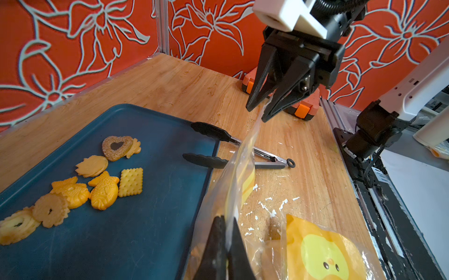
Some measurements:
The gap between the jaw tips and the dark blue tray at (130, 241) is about 8 inches.
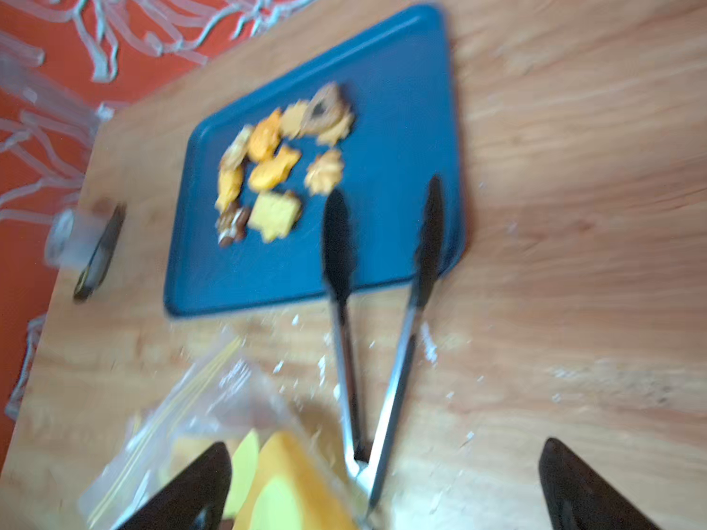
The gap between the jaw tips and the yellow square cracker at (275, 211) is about 12 inches.
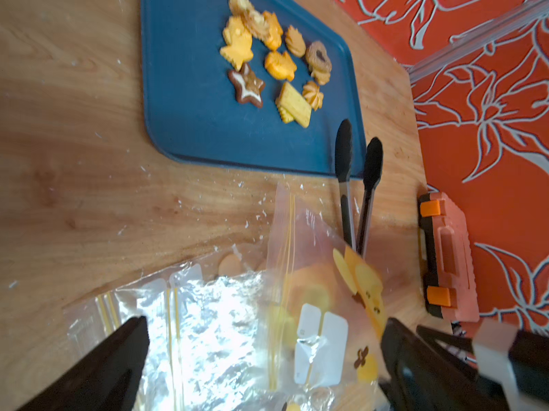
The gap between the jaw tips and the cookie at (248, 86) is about 10 inches.
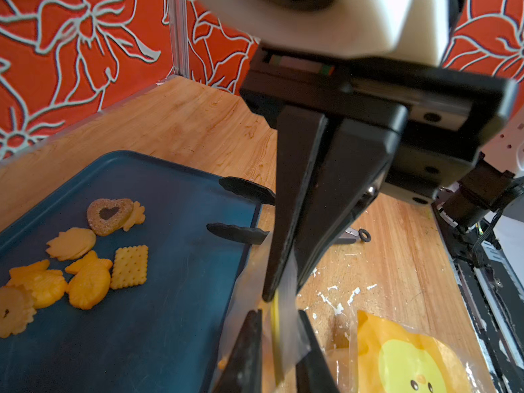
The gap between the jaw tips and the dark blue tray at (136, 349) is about 8 inches.
